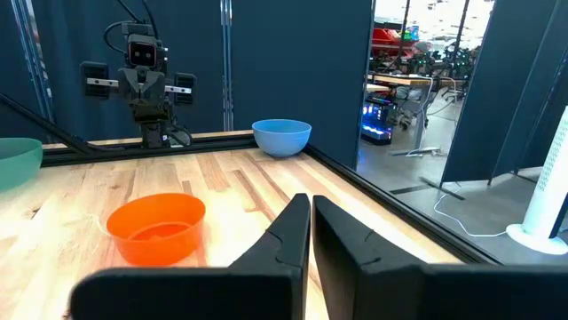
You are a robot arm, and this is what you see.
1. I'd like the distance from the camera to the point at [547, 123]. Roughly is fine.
254 centimeters
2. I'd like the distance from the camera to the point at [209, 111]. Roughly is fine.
170 centimeters
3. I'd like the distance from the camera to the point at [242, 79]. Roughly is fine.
171 centimeters
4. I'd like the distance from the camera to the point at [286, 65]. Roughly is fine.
177 centimeters
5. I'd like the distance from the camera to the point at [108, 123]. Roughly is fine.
149 centimeters
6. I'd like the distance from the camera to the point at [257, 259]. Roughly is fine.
6 centimeters
